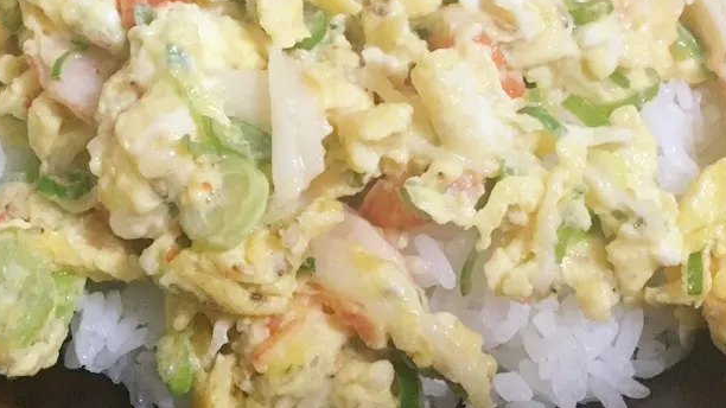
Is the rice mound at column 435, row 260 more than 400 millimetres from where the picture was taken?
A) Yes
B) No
B
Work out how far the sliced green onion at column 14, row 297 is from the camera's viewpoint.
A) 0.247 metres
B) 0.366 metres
A
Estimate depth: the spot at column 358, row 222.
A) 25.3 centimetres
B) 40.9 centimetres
A
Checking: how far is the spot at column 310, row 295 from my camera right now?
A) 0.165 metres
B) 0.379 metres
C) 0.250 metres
C
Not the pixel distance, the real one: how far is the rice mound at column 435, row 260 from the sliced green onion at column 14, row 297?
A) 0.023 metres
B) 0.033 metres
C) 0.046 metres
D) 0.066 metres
D
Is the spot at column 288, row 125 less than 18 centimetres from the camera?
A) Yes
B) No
B
